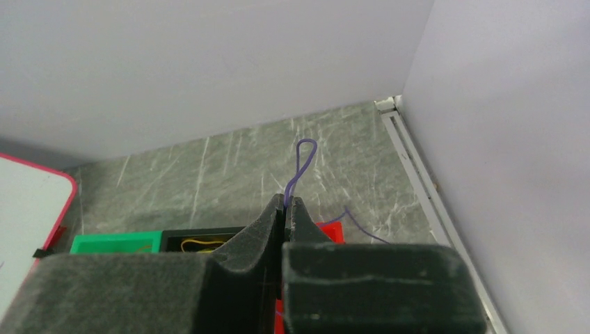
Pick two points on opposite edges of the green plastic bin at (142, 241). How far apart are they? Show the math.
Actual size: about 12.0 cm
Edge pixels: (72, 244), (160, 241)
Size in pixels = sqrt((160 - 72)^2 + (244 - 241)^2) = 88 px
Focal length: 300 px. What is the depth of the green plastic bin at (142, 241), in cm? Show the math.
Distance from the camera = focal length * actual size / size in pixels = 300 * 12.0 / 88 = 40.9 cm
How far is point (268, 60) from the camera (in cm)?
45.5
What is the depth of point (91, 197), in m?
0.52
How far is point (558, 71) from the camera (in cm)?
27.3
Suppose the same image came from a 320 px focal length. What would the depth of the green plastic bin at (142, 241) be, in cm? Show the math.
Distance from the camera = focal length * actual size / size in pixels = 320 * 12.0 / 88 = 43.6 cm
